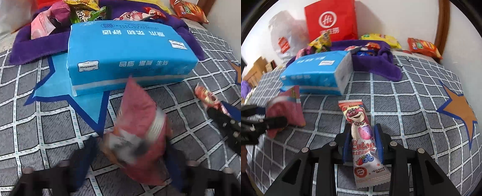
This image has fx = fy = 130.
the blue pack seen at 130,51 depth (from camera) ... 0.12 metres
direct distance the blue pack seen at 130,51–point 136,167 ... 0.10 metres
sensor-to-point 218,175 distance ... 0.05 metres
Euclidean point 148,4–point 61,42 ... 0.30 metres
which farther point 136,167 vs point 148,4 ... Point 148,4
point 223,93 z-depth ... 0.19 metres
